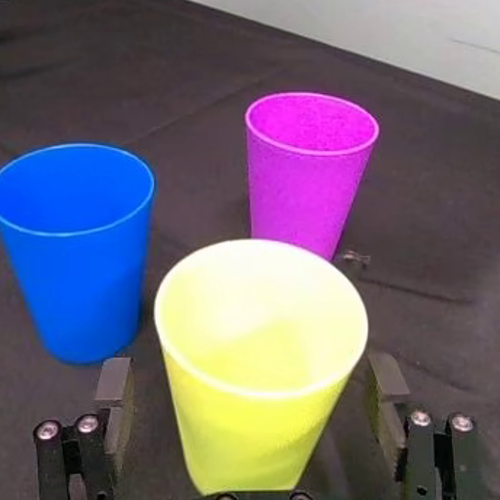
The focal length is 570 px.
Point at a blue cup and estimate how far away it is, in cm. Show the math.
Pixel: (69, 205)
Endpoints: (53, 147), (130, 341)
Size in pixels = sqrt((130 - 53)**2 + (341 - 147)**2) = 209 px
Real size ~ 9.3 cm
Distance from the camera = focal length * real size / size in pixels = 570 * 9.3 / 209 = 25.4 cm
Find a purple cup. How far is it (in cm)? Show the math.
Pixel: (301, 198)
Endpoints: (248, 153), (358, 186)
Size in pixels = sqrt((358 - 248)**2 + (186 - 153)**2) = 115 px
Real size ~ 5.4 cm
Distance from the camera = focal length * real size / size in pixels = 570 * 5.4 / 115 = 26.8 cm
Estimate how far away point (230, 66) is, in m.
0.535
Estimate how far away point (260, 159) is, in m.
0.267
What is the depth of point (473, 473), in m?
0.140
